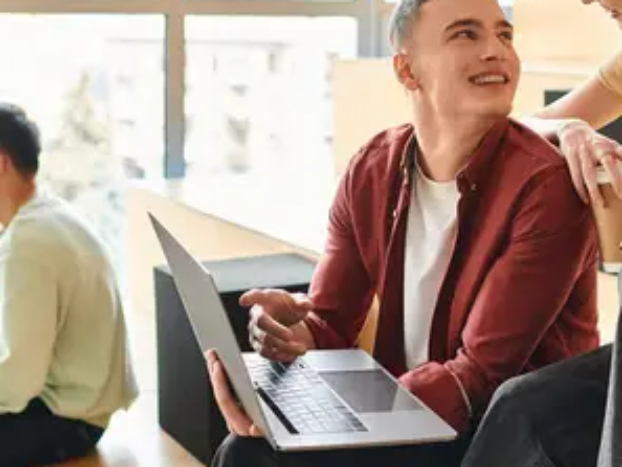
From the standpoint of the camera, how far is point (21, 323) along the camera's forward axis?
100 inches

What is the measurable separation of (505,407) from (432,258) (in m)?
0.41

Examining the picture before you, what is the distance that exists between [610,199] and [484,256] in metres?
0.21

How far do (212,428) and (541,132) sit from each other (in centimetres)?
112

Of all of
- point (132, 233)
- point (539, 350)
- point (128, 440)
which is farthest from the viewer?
point (132, 233)

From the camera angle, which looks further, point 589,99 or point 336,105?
point 336,105

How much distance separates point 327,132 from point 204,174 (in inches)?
18.5

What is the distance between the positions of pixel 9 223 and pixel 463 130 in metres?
1.20

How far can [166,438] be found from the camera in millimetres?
2939

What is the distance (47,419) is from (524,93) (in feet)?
4.59

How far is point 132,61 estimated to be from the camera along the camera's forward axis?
4.17 meters

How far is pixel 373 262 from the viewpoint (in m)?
2.04

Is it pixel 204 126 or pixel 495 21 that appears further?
pixel 204 126

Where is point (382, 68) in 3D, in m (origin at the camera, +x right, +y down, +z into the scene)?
(0.21, -0.49, 3.88)

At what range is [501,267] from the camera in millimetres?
1785

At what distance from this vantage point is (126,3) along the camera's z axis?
409cm

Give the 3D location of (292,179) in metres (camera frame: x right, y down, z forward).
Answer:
(-0.06, -0.18, 4.31)

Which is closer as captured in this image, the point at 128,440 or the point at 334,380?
the point at 334,380

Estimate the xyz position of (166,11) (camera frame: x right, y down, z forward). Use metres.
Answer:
(-0.46, -0.70, 4.16)

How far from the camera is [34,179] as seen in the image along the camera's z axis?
2760 mm

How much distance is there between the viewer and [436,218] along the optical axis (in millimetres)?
1951

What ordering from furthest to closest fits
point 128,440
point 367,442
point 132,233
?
point 132,233
point 128,440
point 367,442

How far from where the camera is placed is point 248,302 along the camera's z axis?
2053mm
